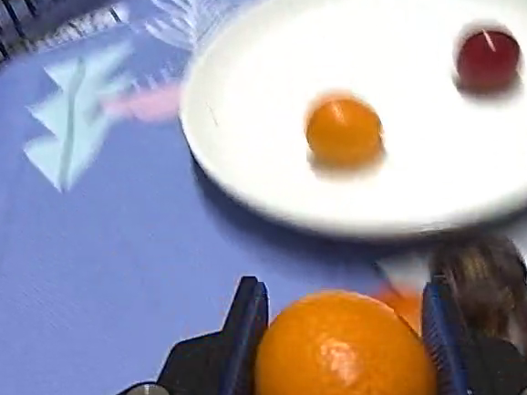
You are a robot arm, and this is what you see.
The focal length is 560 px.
Would the left-right distance between the red fruit at (489, 56) and the small orange fruit at (342, 373) start shrinking if the red fruit at (489, 56) rolled toward the right of the picture?
no
Should I advise someone starting from the small orange fruit at (342, 373) to search to the right in the image for the red fruit at (489, 56)?
yes
From the viewpoint of someone looking back toward the camera, is the wide white round plate at (377, 31) on their right or left?
left
Is the sign of range_to(the red fruit at (489, 56)) minus range_to(the small orange fruit at (342, 373)) positive or negative?
positive
Switching sharp focus from the red fruit at (489, 56) to the small orange fruit at (342, 373), should the focus distance move nearer or farther?
nearer
